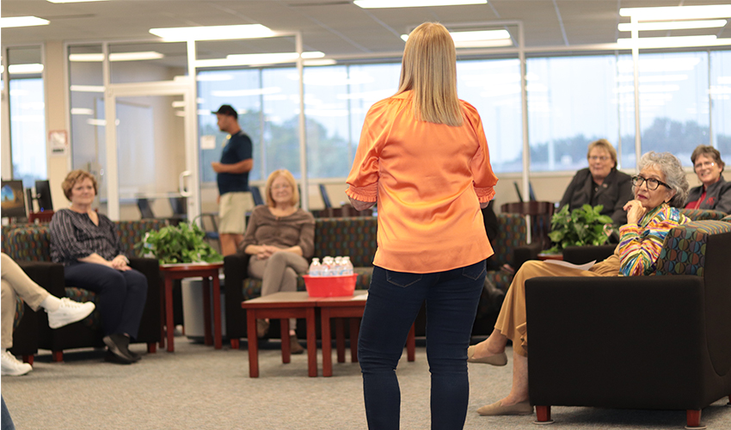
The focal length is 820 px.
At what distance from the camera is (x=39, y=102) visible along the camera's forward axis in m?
10.4

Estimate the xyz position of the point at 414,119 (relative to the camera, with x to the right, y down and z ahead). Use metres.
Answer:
(0.13, -0.25, 2.14)

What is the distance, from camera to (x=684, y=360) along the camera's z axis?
9.85 feet

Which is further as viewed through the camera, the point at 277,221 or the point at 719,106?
the point at 719,106

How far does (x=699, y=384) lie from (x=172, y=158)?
7586mm

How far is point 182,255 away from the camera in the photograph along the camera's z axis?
5.78 meters

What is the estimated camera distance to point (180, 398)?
3.96 metres

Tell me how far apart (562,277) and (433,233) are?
1.18m

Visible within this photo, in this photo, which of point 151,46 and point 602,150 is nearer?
point 602,150

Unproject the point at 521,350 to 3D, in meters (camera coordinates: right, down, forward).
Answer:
(0.63, 0.54, 3.28)

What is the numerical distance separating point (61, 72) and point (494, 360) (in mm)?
7909

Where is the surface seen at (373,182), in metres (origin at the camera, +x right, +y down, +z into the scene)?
(0.02, -0.09, 2.24)

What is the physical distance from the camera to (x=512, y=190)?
31.3 feet

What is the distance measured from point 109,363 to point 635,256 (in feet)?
11.1

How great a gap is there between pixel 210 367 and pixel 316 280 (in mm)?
905

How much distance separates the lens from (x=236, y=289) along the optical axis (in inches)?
217

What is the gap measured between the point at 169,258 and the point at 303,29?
4.38 meters

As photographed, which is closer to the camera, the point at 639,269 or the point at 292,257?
the point at 639,269

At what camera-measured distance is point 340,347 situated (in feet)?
16.2

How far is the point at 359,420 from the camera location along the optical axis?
3361 mm

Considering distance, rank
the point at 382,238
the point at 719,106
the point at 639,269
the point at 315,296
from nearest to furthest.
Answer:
the point at 382,238 → the point at 639,269 → the point at 315,296 → the point at 719,106

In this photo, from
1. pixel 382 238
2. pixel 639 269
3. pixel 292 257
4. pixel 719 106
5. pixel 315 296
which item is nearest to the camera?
pixel 382 238

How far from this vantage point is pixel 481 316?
525 centimetres
